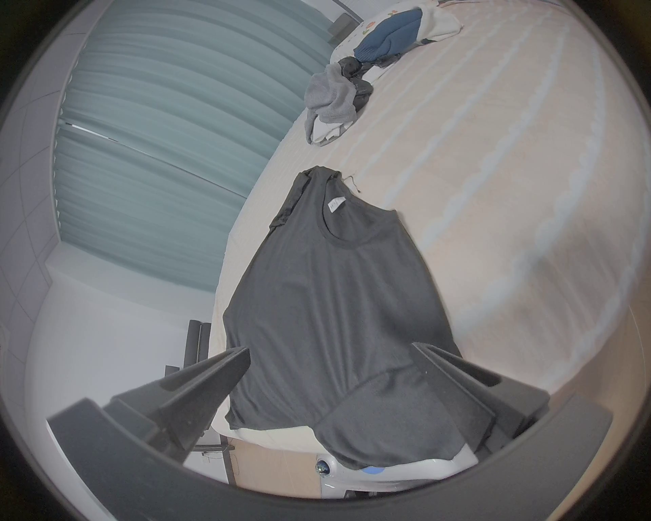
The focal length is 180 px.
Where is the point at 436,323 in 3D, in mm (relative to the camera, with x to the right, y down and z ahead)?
(85, 48, 116)

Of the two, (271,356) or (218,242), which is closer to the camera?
(271,356)

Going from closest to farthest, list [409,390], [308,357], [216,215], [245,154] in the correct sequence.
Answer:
[409,390]
[308,357]
[245,154]
[216,215]

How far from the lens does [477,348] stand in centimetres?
9.1

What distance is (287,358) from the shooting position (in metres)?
0.245

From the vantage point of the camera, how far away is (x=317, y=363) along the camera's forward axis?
19.5 cm

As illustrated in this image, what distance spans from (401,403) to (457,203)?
0.578 feet

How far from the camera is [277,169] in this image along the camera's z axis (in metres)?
0.765

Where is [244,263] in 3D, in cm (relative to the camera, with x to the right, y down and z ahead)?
(-30.1, 1.2, 62.5)

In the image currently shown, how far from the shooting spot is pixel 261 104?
105.1cm

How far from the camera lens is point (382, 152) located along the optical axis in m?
0.228

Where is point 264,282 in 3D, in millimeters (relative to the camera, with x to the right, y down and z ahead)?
(-143, 51, 401)

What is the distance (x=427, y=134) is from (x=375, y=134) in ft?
0.356

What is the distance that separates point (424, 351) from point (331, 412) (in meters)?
0.149

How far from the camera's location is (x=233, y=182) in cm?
145.0

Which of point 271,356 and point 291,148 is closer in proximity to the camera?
point 271,356

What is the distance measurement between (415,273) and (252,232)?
2.167 feet

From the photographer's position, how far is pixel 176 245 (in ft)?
5.543

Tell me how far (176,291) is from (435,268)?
9.517ft

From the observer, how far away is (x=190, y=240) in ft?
5.648

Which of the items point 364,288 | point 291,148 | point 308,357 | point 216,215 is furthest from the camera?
point 216,215

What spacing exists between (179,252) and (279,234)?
2146 millimetres

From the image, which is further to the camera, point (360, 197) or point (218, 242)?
point (218, 242)
